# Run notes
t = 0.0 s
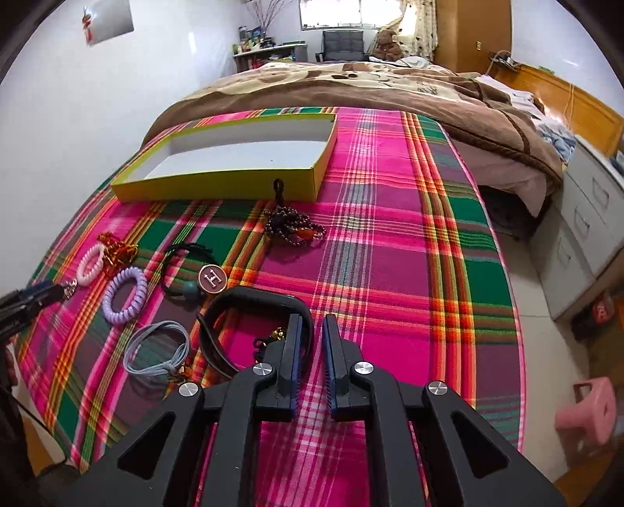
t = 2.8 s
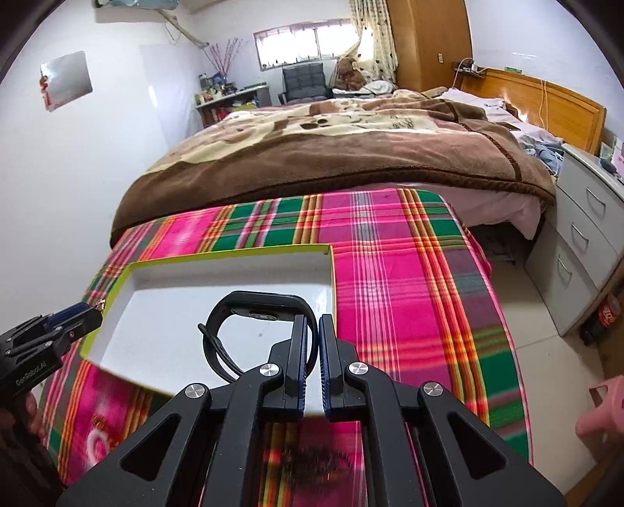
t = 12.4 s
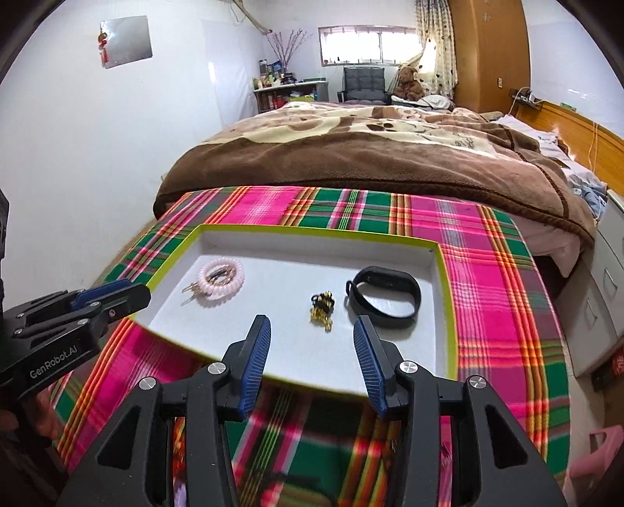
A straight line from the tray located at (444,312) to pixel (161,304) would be 28 centimeters long.
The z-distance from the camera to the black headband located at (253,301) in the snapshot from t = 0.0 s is 13 centimeters.
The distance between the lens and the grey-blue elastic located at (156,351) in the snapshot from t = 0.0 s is 12 centimeters.
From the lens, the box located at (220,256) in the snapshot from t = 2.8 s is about 25 centimeters away.
